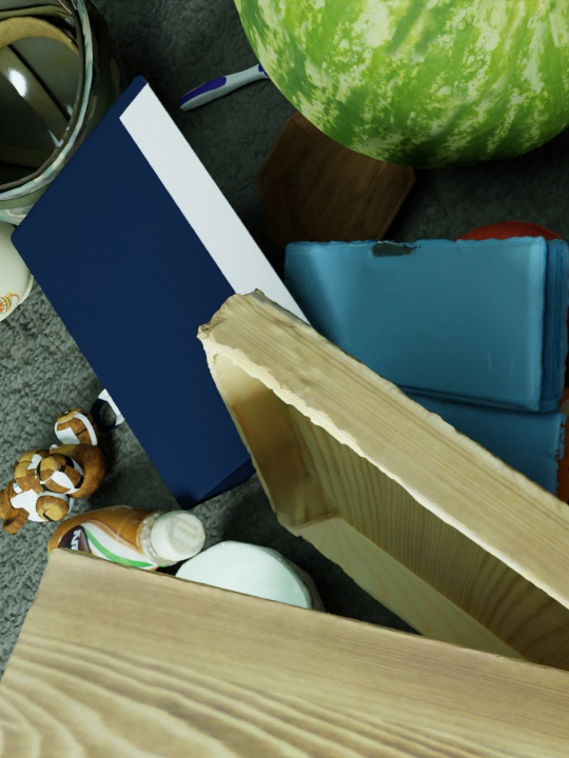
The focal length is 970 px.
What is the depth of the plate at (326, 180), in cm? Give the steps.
Opposite edges: (261, 166), (388, 229)
Actual size: about 10.2 cm
Size in pixels = sqrt((388 - 261)^2 + (229 - 166)^2) = 142 px
Depth = focal length * actual size / size in pixels = 970 * 10.2 / 142 = 69.7 cm
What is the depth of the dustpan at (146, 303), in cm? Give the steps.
Opposite edges: (61, 171), (254, 471)
Actual size: about 25.5 cm
Size in pixels = sqrt((254 - 61)^2 + (471 - 171)^2) = 357 px
Depth = focal length * actual size / size in pixels = 970 * 25.5 / 357 = 69.3 cm
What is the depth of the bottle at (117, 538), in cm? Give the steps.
Opposite edges: (52, 533), (205, 544)
Actual size: about 11.0 cm
Size in pixels = sqrt((205 - 52)^2 + (544 - 533)^2) = 153 px
Depth = focal length * actual size / size in pixels = 970 * 11.0 / 153 = 69.7 cm
